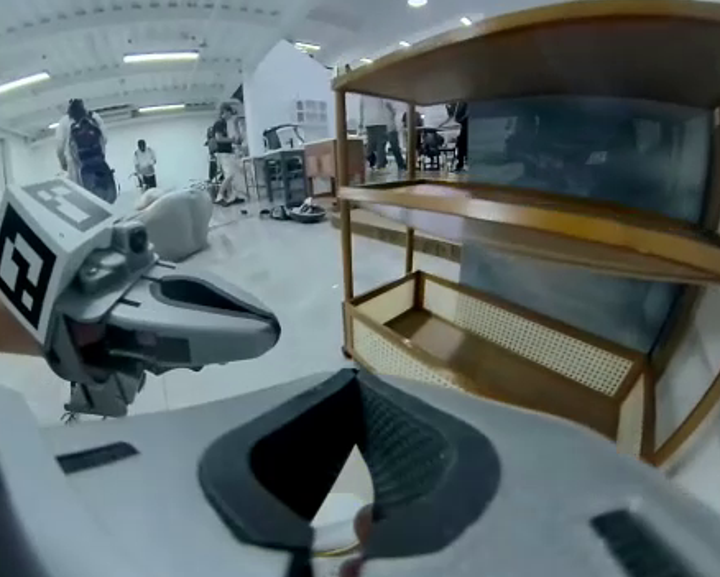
**Question:** Point x=329, y=234 is further than point x=346, y=257 by how much? Measure in m. No need to be exact. Reply in plain English.
**Answer:** Point x=329, y=234 sits deeper in the scene than point x=346, y=257, by 1.3 m.

**Question:** In this picture, how far from the camera is point x=293, y=155? Measure in m. No need to be exact. Reply in plain English.
**Answer:** The distance between the lens and point x=293, y=155 is 3.1 m.

**Question:** Please estimate how far point x=346, y=257 lies from point x=360, y=267. Measure in m. No need to be exact. Reply in plain English.
**Answer:** A straight line from point x=346, y=257 to point x=360, y=267 would be 0.7 m long.

**Question:** Between point x=523, y=183 and point x=360, y=267, what's closest to the camera? Reply in plain English.
**Answer:** In the depth comparison of point x=523, y=183 and point x=360, y=267, the closer one is point x=523, y=183.

**Question:** What's the depth of point x=199, y=196 in this frame? Measure in m. No need to be exact. Reply in plain English.
**Answer:** The depth of point x=199, y=196 is 1.5 m.

**Question:** What's the distance from my viewpoint to point x=418, y=232? Measure in m. No need to be exact. Reply in plain English.
**Answer:** The estimated depth of point x=418, y=232 from the camera is 1.4 m.

**Question:** how far point x=418, y=232 from point x=199, y=196
Measure in m. No need to be exact. Reply in plain English.
**Answer:** Point x=418, y=232 and point x=199, y=196 sit about 1.5 m from each other.

